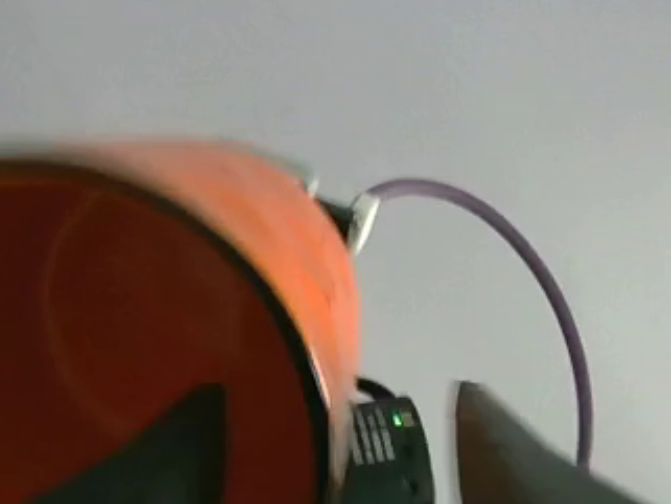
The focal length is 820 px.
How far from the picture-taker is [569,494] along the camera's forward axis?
9.0cm

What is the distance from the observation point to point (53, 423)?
19.3 centimetres

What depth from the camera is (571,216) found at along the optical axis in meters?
0.761

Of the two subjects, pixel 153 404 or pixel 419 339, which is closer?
pixel 153 404

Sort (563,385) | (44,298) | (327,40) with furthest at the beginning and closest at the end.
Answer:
(563,385), (327,40), (44,298)

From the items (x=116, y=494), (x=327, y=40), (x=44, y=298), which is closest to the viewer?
(x=116, y=494)

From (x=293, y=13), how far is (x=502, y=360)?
1.201ft

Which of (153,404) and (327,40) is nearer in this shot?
(153,404)

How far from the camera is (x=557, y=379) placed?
0.775 m

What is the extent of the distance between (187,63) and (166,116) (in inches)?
1.87

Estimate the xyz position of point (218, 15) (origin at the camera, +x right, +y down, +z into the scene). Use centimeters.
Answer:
(-9.9, -19.9, 70.0)

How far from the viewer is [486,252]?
0.753 meters

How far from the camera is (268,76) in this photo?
710mm

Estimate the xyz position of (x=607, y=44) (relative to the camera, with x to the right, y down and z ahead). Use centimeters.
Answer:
(24.6, -18.7, 74.9)

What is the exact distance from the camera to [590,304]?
2.534 ft

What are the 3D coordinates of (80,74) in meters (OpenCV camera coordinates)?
(-0.213, -0.148, 0.688)

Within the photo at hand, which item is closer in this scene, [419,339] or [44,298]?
[44,298]

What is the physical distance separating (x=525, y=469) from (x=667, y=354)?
2.483 feet

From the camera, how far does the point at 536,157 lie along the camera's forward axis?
75.1cm

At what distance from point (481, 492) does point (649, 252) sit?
723mm

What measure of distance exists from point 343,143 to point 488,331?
0.220 meters

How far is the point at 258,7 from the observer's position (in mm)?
703

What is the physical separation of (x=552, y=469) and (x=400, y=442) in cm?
23.3
